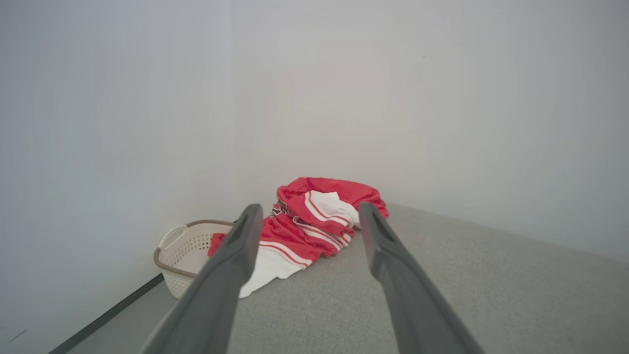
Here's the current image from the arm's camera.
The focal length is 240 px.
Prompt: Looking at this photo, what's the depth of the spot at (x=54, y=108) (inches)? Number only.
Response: 16.4

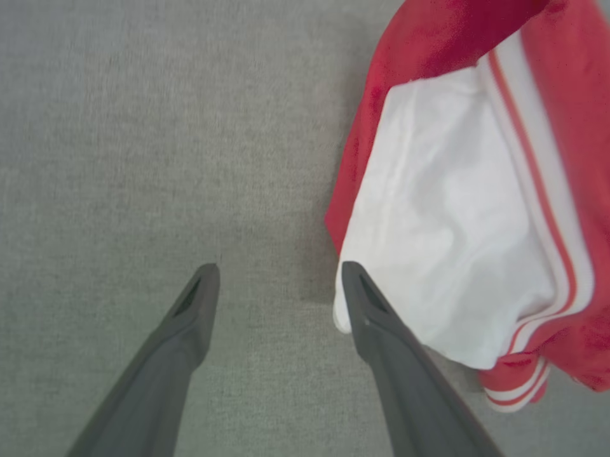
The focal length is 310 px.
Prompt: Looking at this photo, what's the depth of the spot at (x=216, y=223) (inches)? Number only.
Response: 6.5

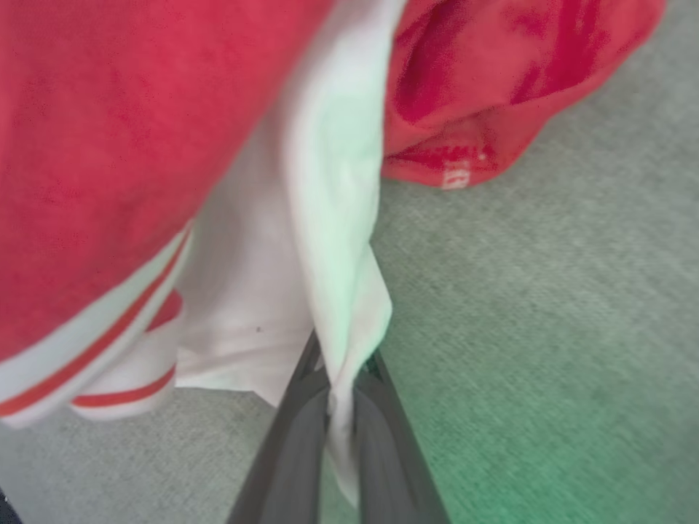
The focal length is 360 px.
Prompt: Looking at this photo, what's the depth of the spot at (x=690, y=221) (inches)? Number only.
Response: 3.5

